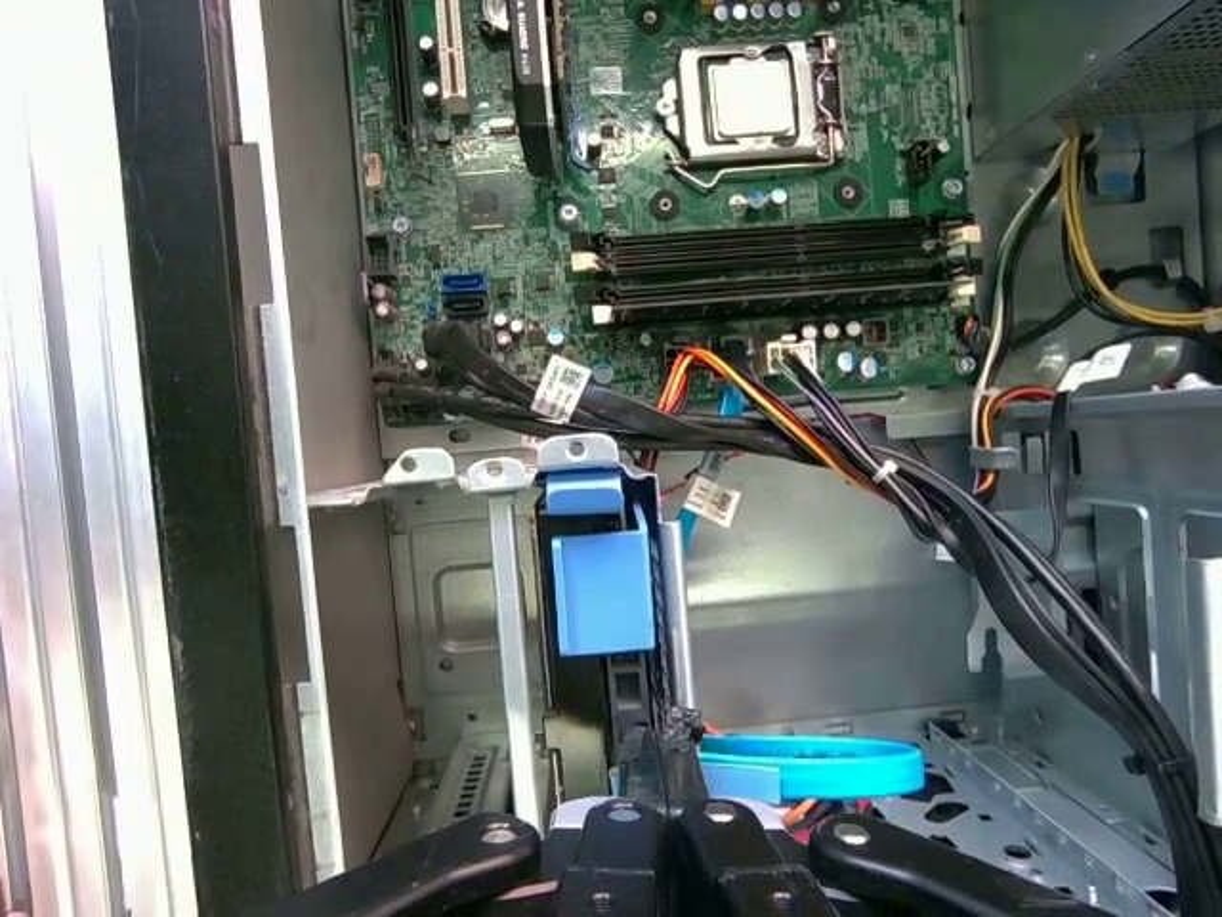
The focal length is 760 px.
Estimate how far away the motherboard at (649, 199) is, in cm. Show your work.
Physical span: about 24.4 cm
Edge pixels: (363, 199), (965, 199)
Span in the image = 965 - 363 = 602 px
Depth = focal length * physical span / span in the image = 760 * 24.4 / 602 = 30.8 cm
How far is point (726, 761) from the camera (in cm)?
16.2
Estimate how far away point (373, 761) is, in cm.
25.3
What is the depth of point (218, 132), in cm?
14.4
